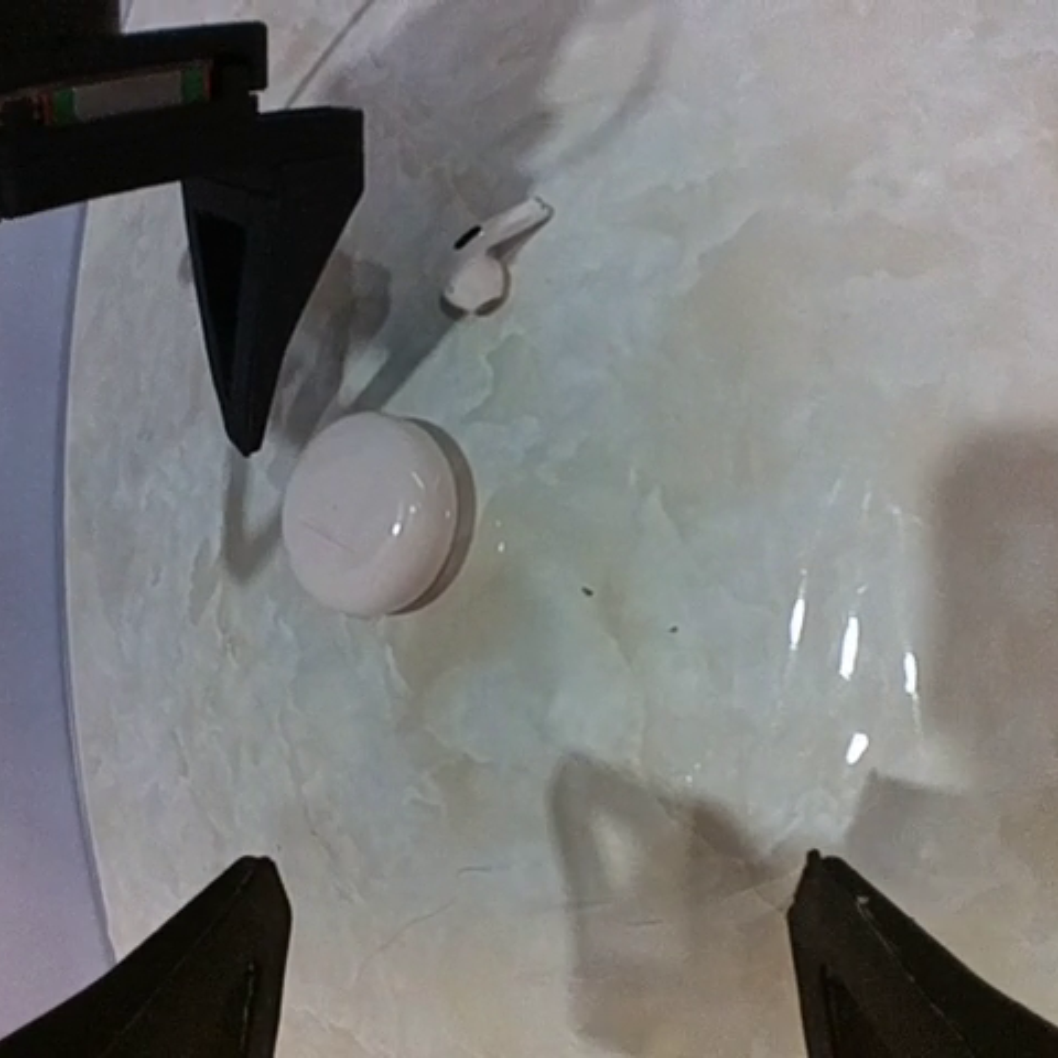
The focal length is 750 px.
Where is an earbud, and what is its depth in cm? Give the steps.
Pixel: (477, 287)
Edges: (458, 311), (517, 205)
Span in the image = sqrt((517 - 458)^2 + (311 - 205)^2) = 121 px
True span: about 3.1 cm
Distance from the camera = focal length * true span / span in the image = 750 * 3.1 / 121 = 19.2 cm
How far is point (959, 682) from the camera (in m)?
0.121
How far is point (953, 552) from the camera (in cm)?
12.4
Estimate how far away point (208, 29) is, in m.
0.100
